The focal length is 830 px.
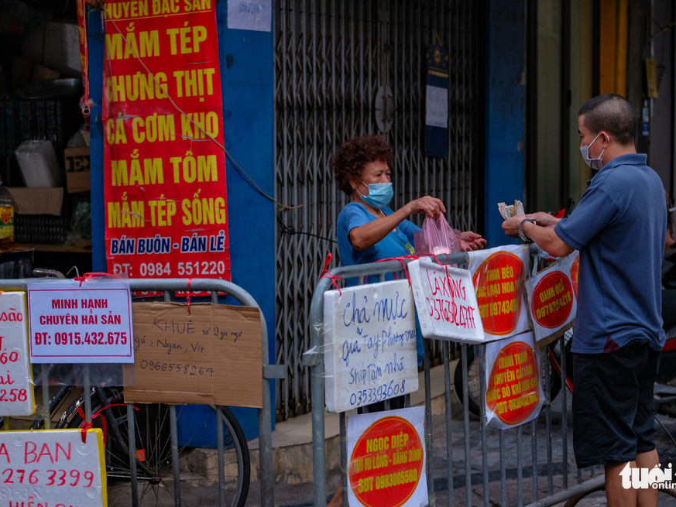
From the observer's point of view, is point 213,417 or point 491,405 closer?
point 491,405

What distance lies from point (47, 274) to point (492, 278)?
2.06 m

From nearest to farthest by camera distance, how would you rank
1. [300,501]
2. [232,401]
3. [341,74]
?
[232,401]
[300,501]
[341,74]

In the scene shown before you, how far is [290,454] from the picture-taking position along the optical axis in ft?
16.0

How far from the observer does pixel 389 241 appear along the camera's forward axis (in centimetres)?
382

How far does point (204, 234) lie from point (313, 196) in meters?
1.07

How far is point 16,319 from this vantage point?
321 cm

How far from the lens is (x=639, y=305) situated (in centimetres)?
342

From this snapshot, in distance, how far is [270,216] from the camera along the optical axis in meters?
4.99

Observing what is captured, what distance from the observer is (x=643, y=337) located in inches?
133

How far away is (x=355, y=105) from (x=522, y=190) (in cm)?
262

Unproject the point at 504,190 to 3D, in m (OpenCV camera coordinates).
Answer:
(1.55, -0.59, 7.73)

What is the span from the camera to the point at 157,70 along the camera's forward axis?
15.4 feet

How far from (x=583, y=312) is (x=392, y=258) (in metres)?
0.84

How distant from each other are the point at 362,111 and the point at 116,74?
1.94 meters

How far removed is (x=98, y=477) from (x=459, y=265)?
66.9 inches

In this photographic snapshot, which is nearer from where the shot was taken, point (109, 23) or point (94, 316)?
point (94, 316)

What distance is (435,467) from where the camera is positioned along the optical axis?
17.2 feet

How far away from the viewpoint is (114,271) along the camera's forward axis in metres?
4.85

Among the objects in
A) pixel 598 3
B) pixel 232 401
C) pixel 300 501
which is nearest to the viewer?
pixel 232 401

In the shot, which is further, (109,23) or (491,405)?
(109,23)

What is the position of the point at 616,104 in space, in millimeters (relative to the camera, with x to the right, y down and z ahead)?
(1173, -629, 3481)

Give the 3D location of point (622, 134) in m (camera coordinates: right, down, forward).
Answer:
(1.19, -0.50, 3.48)
